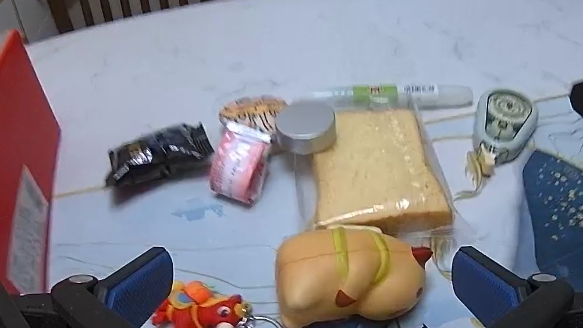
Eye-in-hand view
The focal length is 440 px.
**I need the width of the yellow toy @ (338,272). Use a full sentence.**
The yellow toy @ (338,272) measures 4.2 centimeters across.

